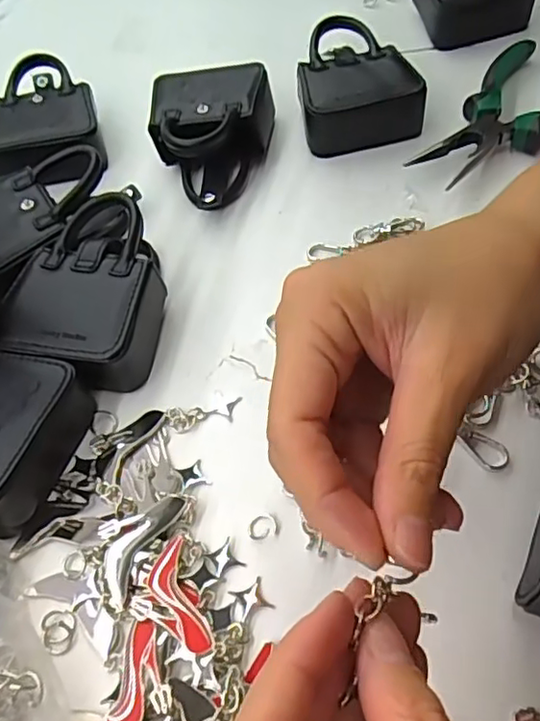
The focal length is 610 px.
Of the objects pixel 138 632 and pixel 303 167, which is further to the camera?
pixel 303 167

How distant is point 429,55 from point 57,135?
275mm

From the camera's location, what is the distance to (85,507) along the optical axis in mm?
273

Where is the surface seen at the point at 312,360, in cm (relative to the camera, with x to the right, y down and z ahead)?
(1.2, 0.0, 16.8)

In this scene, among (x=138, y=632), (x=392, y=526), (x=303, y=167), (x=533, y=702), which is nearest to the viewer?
(x=392, y=526)

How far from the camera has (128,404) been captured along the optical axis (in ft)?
1.00

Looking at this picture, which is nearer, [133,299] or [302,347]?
[302,347]

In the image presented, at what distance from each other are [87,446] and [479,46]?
405 mm

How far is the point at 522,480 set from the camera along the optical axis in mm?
265

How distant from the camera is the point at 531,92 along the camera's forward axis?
1.417 ft

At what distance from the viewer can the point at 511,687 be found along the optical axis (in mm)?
220

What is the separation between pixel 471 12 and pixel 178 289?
301 millimetres

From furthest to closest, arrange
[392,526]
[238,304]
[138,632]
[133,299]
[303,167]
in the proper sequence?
[303,167] → [238,304] → [133,299] → [138,632] → [392,526]

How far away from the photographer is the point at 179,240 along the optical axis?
14.44 inches

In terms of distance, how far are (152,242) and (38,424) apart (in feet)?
0.46

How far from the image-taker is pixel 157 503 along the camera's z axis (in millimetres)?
268

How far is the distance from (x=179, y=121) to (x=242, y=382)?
178 mm

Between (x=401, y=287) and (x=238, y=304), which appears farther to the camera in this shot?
(x=238, y=304)

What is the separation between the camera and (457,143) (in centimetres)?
37.4

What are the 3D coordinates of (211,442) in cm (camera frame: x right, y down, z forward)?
(-2.7, 3.9, 29.0)

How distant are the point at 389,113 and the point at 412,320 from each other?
254mm

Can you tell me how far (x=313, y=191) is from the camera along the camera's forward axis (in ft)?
1.25

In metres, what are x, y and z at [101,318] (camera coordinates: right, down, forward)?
(-0.080, -0.020, 0.291)
